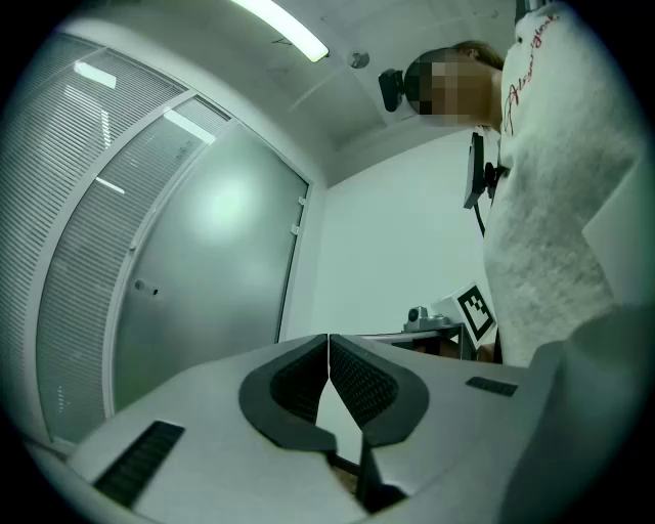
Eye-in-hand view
> Please tell me the depth of the point at (203, 185) as seen from the camera. (Unit: cm) Just the number.
68.7
> Say which is more distant from the camera: the point at (190, 322) or the point at (249, 186).
point at (249, 186)
> Say the depth of the point at (340, 237). (Unit: cm) Just the number.
126.7
> From the camera, how far is the point at (384, 214)? (Unit: cm) Just the number.
109.8
> Estimate the camera's range to the point at (277, 223). (Unit: cm) Just the number.
108.3
> What is the distance between the camera and the point at (320, 317)? (Unit: cm) Just the number.
107.0
